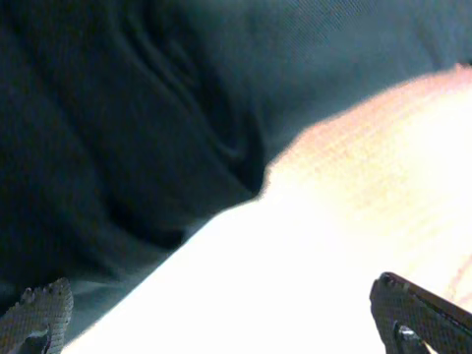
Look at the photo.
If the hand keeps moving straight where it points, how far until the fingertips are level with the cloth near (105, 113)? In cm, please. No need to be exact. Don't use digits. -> Five centimetres
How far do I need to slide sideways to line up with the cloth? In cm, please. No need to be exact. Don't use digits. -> Left by five centimetres
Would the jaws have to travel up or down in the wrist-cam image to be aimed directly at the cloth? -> Up
